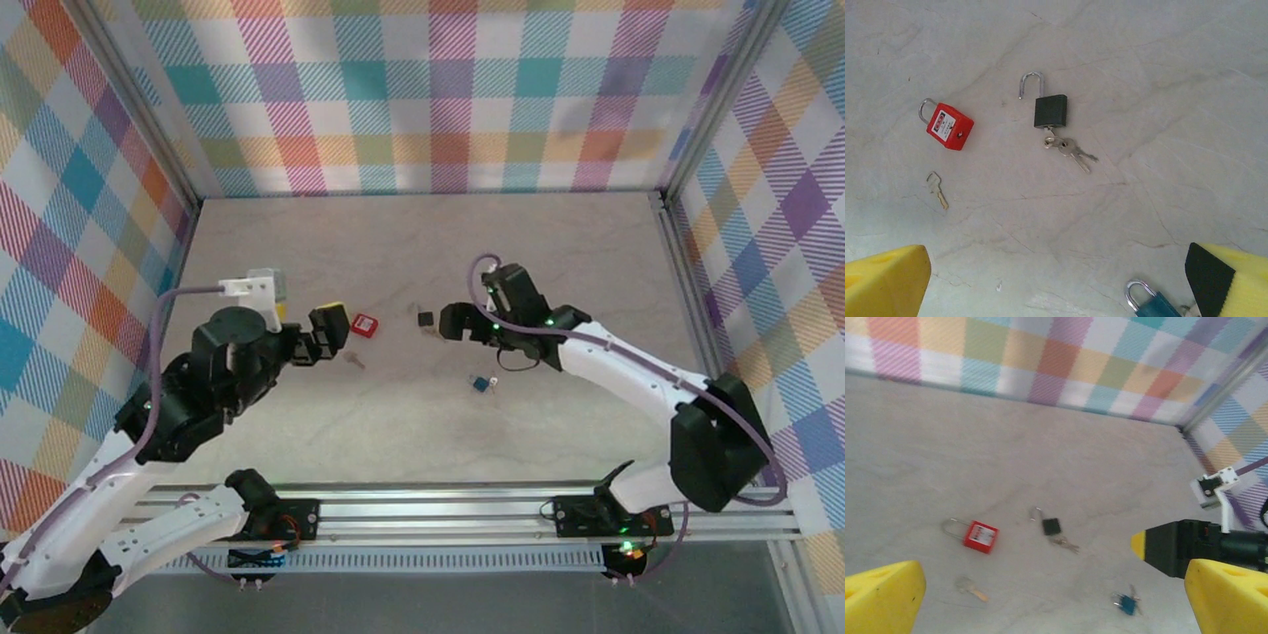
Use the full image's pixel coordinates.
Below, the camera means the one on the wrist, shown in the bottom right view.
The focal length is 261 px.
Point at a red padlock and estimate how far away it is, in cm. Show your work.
Location: (980, 536)
Edge pixels: (943, 523), (995, 542)
Size in the image = sqrt((995 - 943)^2 + (542 - 523)^2) = 55 px
Real size ≈ 9.1 cm
Depth = focal length * real size / size in the image = 261 * 9.1 / 55 = 43.2 cm
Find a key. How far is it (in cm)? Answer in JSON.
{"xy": [970, 588], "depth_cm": 37.6}
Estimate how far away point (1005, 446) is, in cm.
57.0
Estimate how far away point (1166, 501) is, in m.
0.65
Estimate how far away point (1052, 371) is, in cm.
65.7
